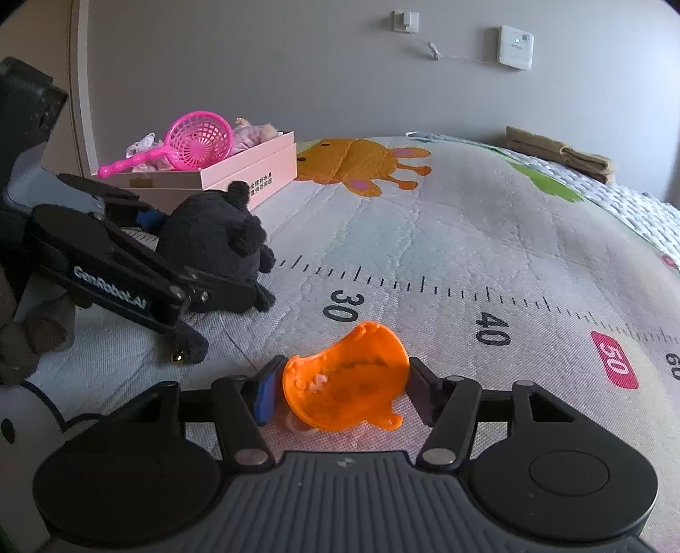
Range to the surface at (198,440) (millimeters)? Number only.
111
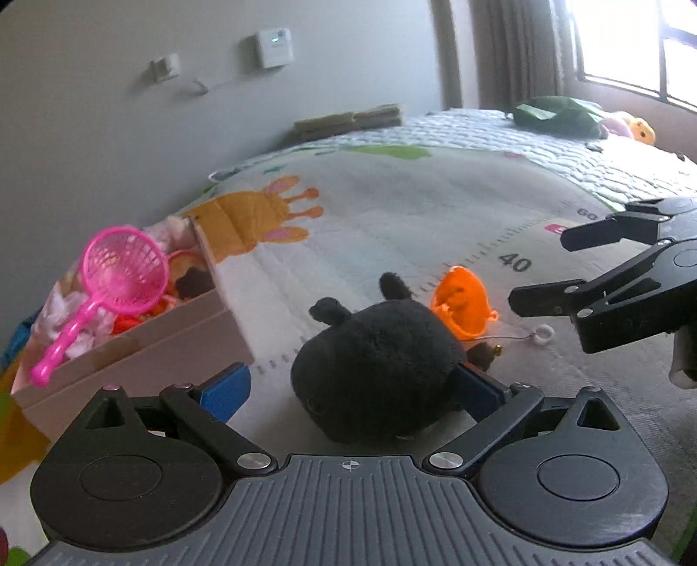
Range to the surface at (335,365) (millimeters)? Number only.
122
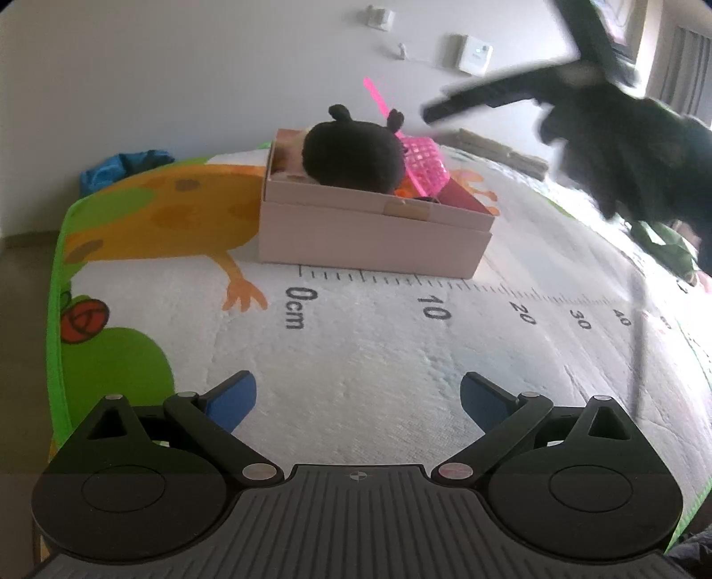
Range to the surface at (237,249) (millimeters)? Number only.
256
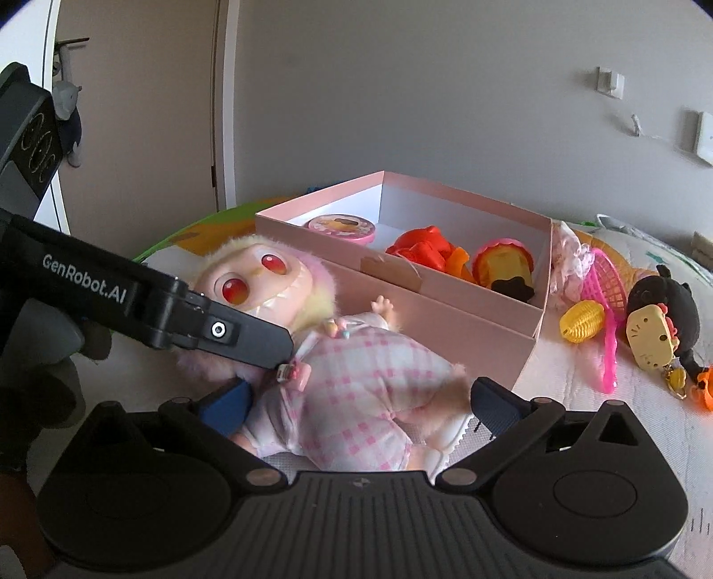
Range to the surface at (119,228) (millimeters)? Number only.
1028
